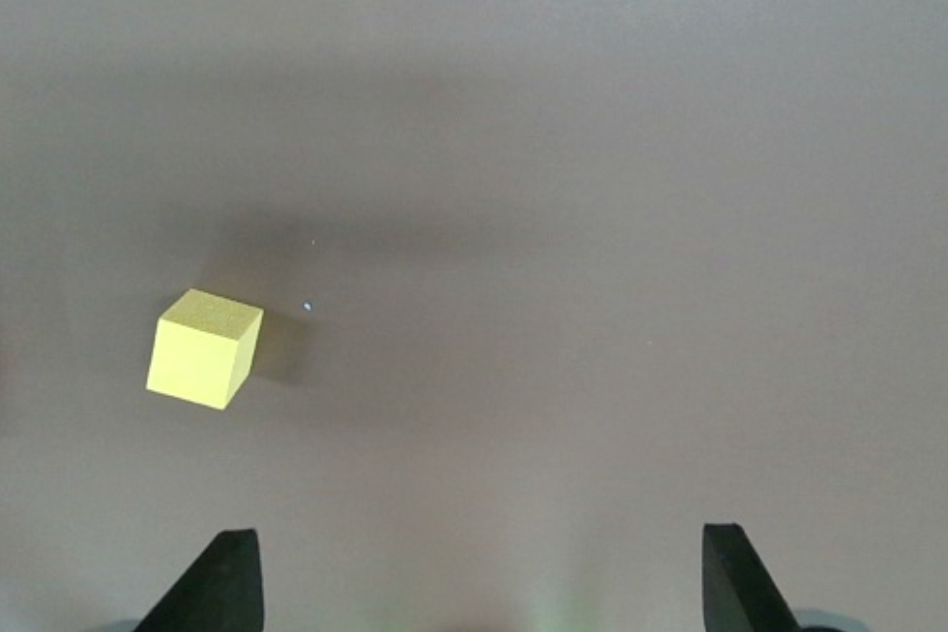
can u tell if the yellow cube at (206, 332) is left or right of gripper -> left
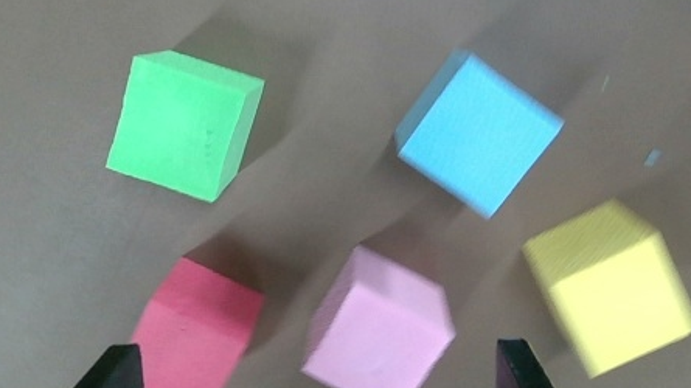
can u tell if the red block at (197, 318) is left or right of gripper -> left
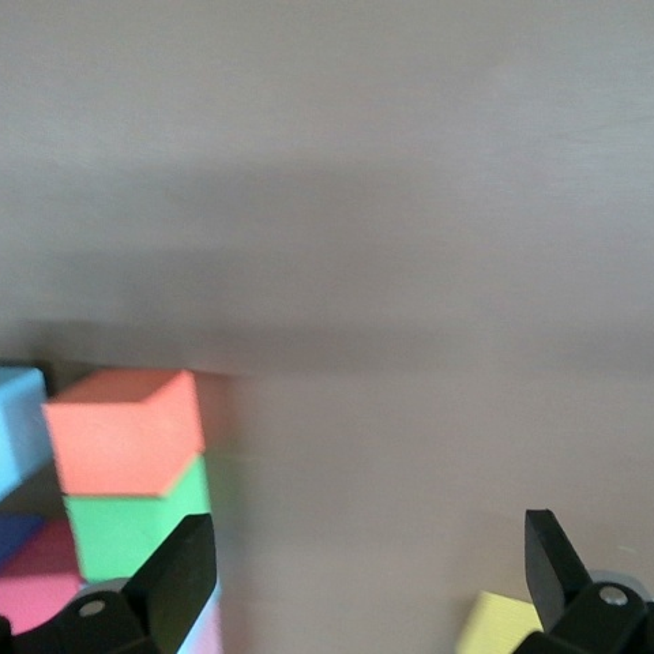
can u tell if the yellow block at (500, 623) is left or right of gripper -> right
